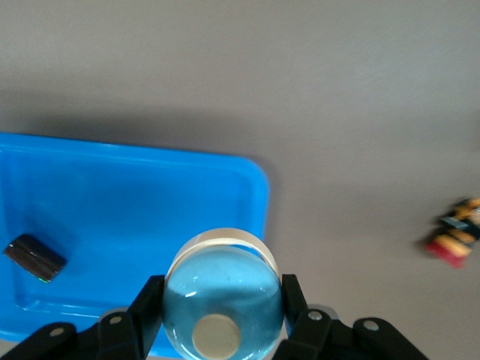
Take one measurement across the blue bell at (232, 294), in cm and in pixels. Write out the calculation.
True size ≈ 5.5 cm
Edges: (163, 294), (281, 294)
Apparent size = 281 − 163 = 118 px
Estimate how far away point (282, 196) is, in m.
0.335
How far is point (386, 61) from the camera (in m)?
0.293
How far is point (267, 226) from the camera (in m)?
0.346
